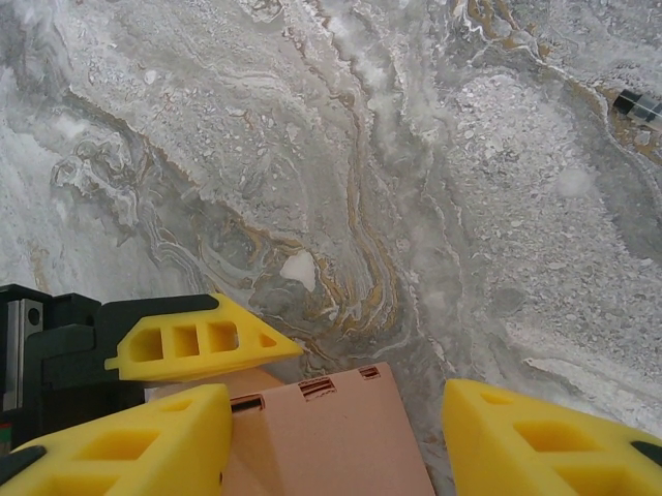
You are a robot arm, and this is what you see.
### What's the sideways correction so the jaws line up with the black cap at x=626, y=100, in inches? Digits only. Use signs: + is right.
4.4

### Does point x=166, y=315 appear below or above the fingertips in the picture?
above

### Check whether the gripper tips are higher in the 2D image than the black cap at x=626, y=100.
no

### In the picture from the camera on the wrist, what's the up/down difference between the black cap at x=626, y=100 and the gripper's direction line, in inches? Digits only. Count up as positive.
2.3

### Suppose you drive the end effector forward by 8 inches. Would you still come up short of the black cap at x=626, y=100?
no

